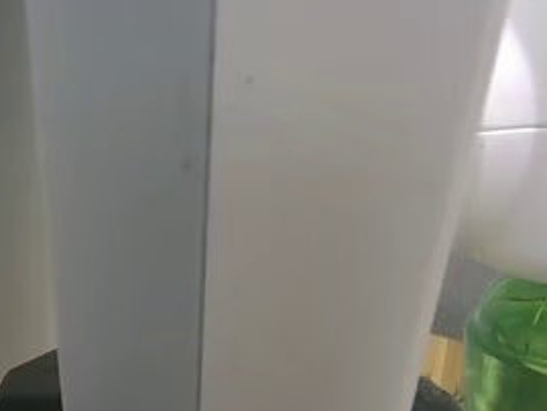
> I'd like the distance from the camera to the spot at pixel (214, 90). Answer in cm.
5.2 centimeters
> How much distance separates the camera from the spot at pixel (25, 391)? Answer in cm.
7.2 centimeters
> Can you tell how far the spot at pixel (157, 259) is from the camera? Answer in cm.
5.5 centimeters
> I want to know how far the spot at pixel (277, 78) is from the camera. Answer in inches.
2.1 inches
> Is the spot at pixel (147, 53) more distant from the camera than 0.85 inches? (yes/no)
yes
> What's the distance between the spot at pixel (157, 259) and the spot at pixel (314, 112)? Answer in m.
0.014 meters
